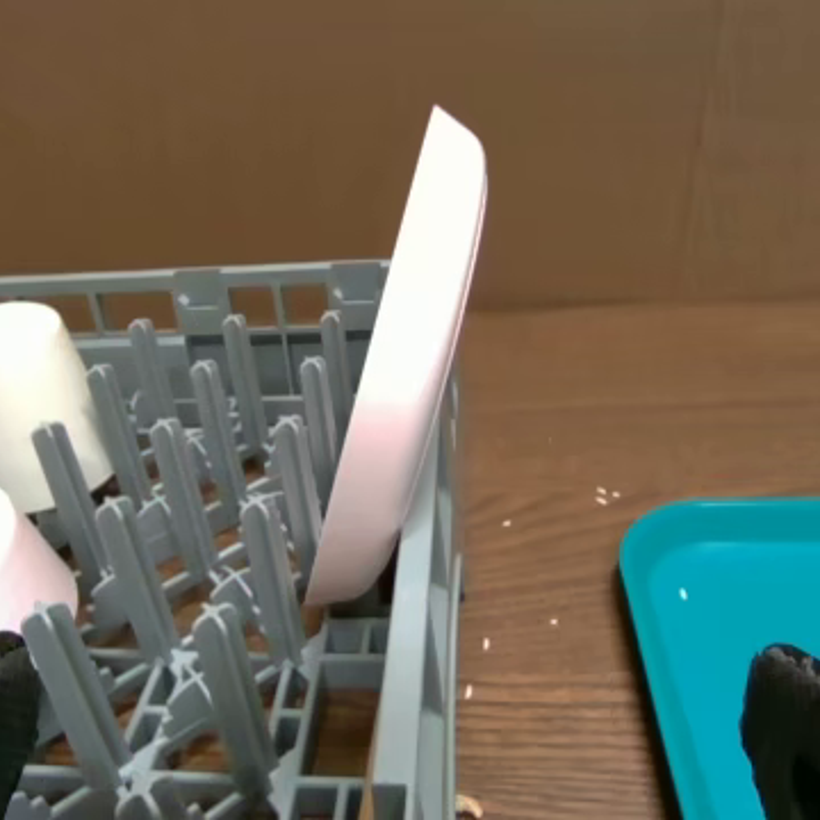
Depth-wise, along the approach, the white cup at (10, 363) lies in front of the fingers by 24.1 cm.
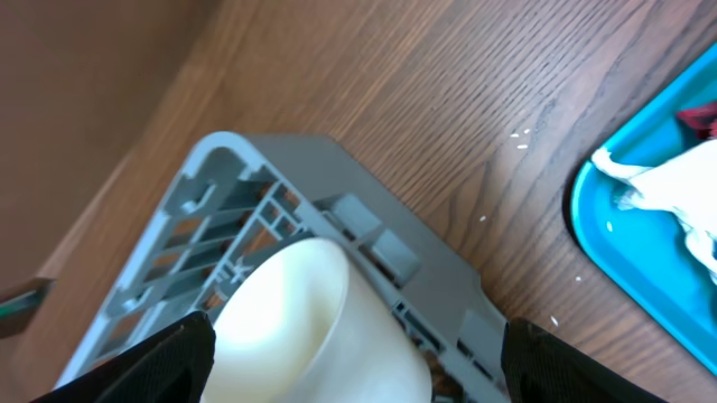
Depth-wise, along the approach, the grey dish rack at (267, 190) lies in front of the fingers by 18.9 cm.
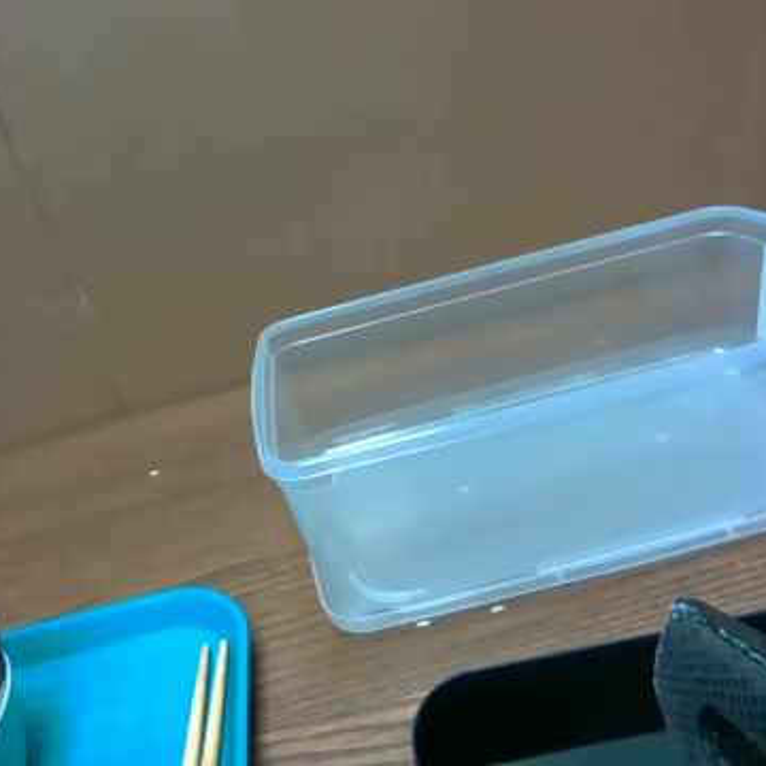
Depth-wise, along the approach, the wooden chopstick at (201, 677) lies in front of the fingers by 17.1 cm.
